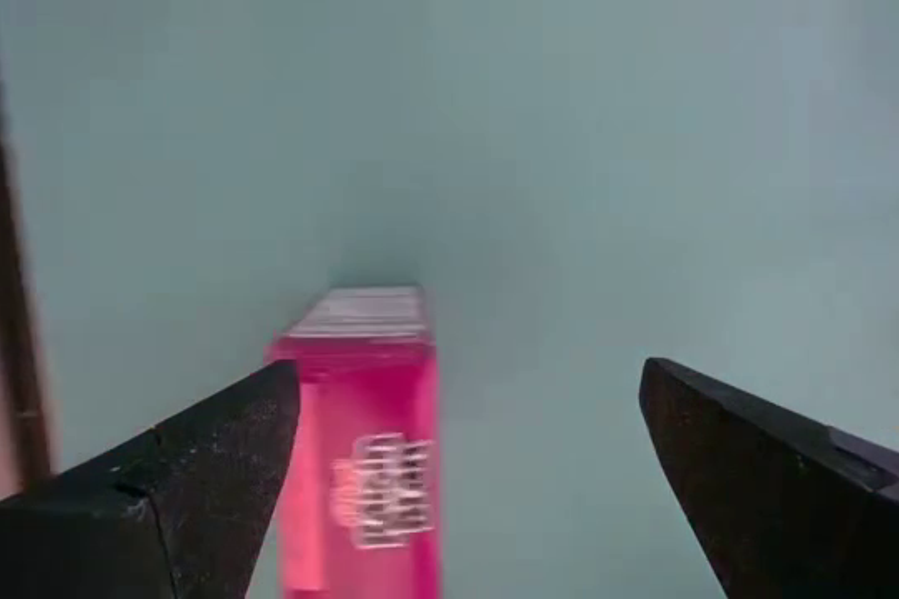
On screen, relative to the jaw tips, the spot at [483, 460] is lower.
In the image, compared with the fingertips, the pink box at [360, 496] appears lower.
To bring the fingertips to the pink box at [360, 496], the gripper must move 1.1 in left, 1.3 in down and 0.3 in forward.
